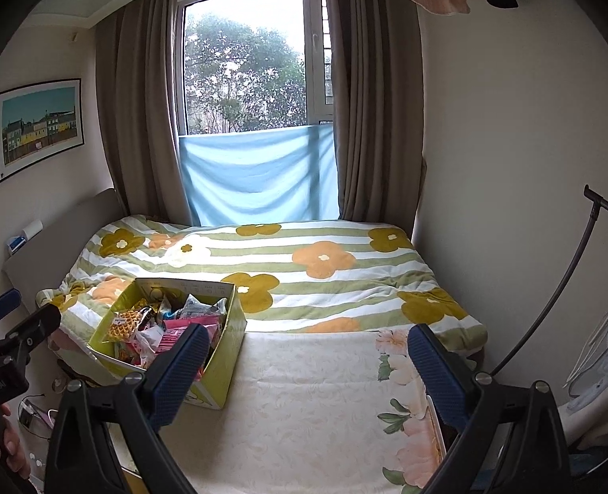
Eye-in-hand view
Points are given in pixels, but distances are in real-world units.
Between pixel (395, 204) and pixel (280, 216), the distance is 0.81 m.
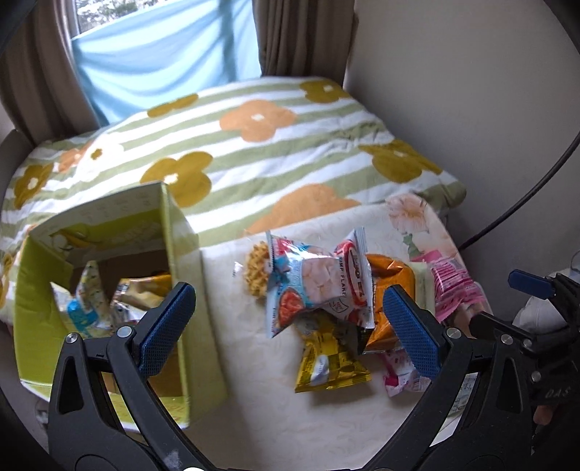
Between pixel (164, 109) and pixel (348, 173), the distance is 0.89 m.
